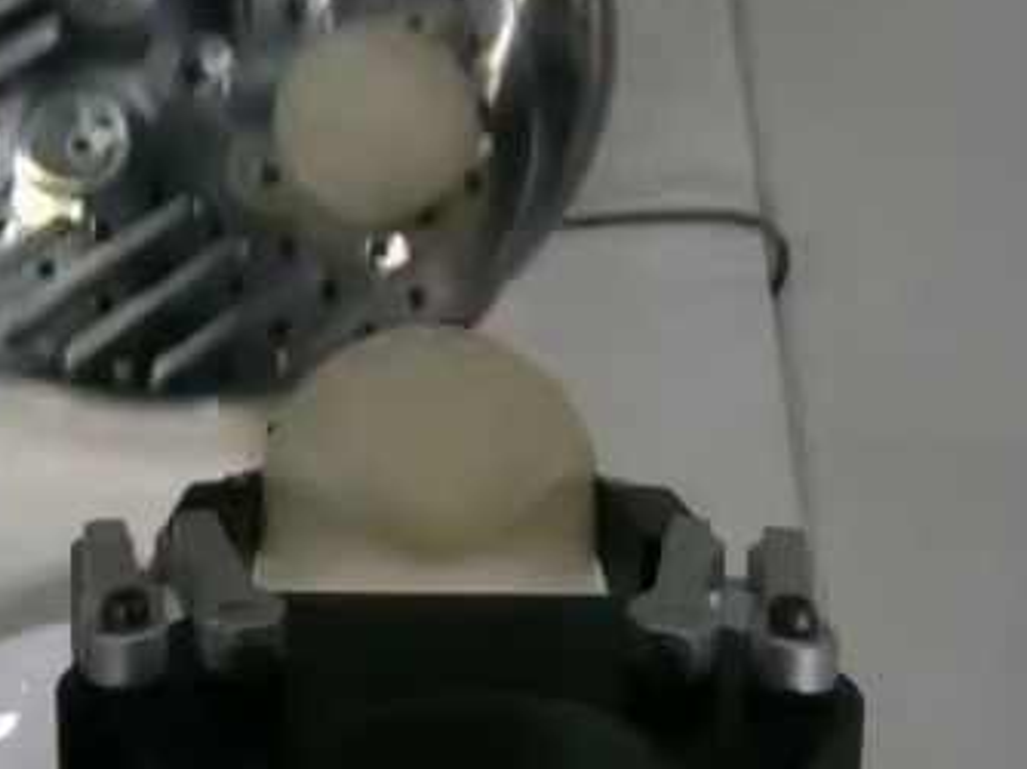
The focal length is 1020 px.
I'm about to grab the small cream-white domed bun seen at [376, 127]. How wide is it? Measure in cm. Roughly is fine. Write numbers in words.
eight centimetres
